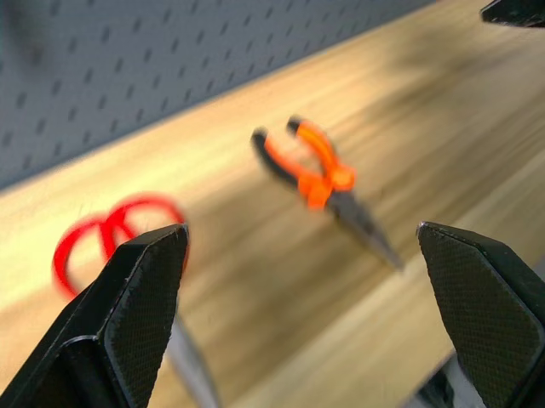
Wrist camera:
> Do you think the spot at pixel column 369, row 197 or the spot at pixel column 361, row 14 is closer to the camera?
the spot at pixel column 369, row 197
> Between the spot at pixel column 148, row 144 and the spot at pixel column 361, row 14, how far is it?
32 cm
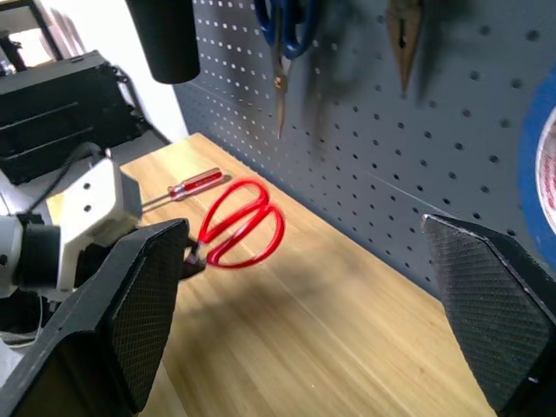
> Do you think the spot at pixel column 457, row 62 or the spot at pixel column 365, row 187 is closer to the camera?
the spot at pixel column 457, row 62
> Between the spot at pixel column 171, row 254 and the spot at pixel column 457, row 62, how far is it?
22 cm
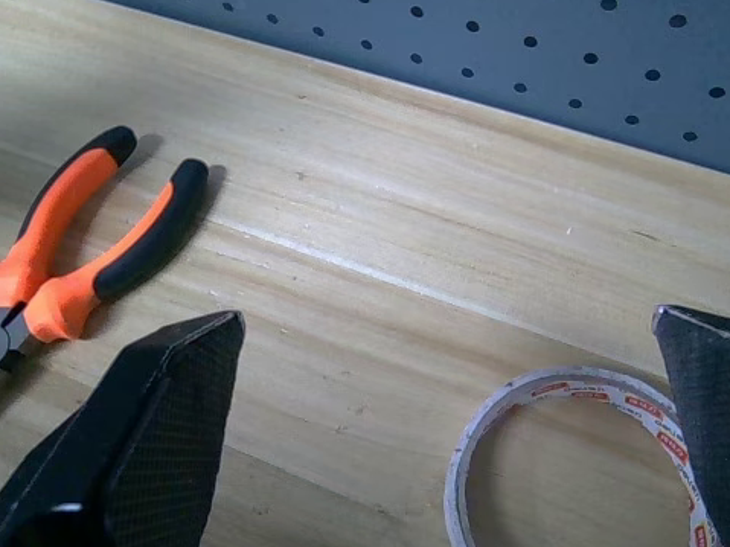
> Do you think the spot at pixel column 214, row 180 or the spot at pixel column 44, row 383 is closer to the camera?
the spot at pixel column 44, row 383
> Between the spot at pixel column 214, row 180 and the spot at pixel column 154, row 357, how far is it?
21 cm
